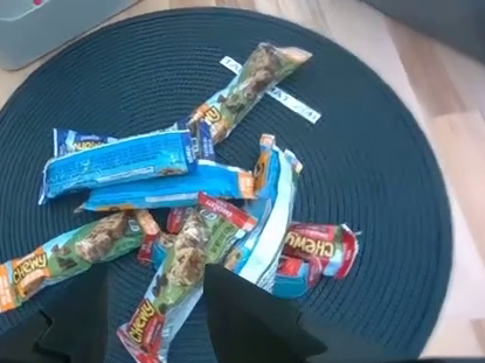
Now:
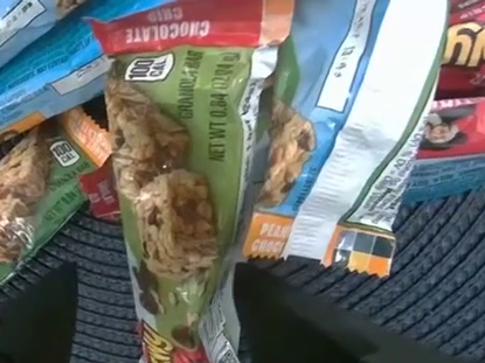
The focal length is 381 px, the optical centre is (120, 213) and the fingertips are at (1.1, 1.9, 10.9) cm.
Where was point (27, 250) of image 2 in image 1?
[100, 260]
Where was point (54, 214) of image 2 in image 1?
[121, 247]
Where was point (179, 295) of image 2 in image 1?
[172, 291]
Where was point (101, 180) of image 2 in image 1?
[151, 240]
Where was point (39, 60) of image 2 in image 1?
[141, 186]
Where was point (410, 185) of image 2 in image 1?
[275, 284]
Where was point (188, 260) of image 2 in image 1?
[183, 279]
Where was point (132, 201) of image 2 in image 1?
[176, 250]
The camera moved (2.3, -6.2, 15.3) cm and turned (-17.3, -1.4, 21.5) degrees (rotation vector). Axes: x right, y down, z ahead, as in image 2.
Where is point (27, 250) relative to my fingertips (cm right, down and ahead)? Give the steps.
Match in image 1: (100, 260)
Lens distortion: small
Corrected for the turn = (100, 260) rotated by (17.3, 1.4, -21.5) degrees = (106, 149)
Parallax in y = 149 - 250 = -101 px
Pixels from centre = 149 - 213 = -64 px
Depth = (focal length * move down - pixels from centre * move ahead) / parallax = (381 * (-6.2) - (-64) * 15.3) / (-101) = (-2362.2 - (-979.2)) / (-101) = -1383 / (-101) = 13.7 cm
Right of the camera = (x - centre x) * depth / focal length = (27 - 120) * 13.7 / 381 = -3.3 cm
Down from the camera = (y - centre y) * depth / focal length = (250 - 213) * 13.7 / 381 = 1.3 cm
From the fingertips = (right, down, depth) - fingertips = (-3.3, 1.3, 13.7) - (1.1, 1.9, 10.9) = (-4.4, -0.6, 2.8) cm
Between the fingers? no
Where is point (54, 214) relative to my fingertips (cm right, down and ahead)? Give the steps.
Match in image 1: (121, 247)
Lens distortion: small
Corrected for the turn = (121, 247) rotated by (17.3, 1.4, -21.5) degrees = (121, 129)
Parallax in y = 129 - 214 = -85 px
Pixels from centre = 129 - 213 = -84 px
Depth = (focal length * move down - pixels from centre * move ahead) / parallax = (381 * (-6.2) - (-84) * 15.3) / (-85) = (-2362.2 - (-1285.2)) / (-85) = -1077 / (-85) = 12.7 cm
Right of the camera = (x - centre x) * depth / focal length = (54 - 120) * 12.7 / 381 = -2.2 cm
Down from the camera = (y - centre y) * depth / focal length = (214 - 213) * 12.7 / 381 = 0.0 cm
From the fingertips = (right, down, depth) - fingertips = (-2.2, 0.0, 12.7) - (1.1, 1.9, 10.9) = (-3.3, -1.9, 1.8) cm
Between the fingers? no
